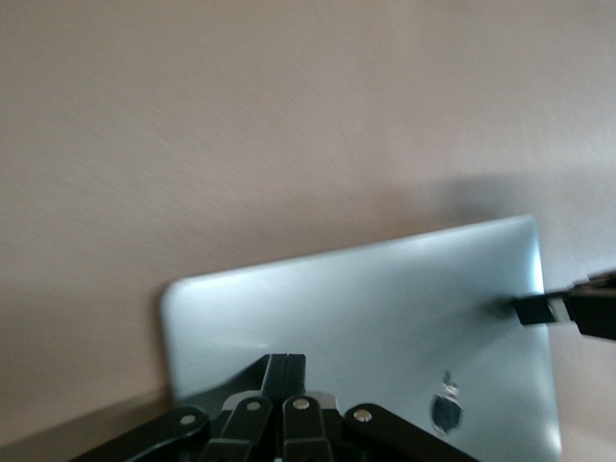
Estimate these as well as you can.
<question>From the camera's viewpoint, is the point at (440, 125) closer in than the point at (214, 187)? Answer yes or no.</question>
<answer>no</answer>
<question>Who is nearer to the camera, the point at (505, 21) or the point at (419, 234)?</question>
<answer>the point at (419, 234)</answer>
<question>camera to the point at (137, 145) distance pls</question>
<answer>around 13.8 cm</answer>
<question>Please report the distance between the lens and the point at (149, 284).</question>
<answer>around 13.9 cm</answer>
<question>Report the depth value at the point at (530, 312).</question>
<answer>around 27.3 cm</answer>
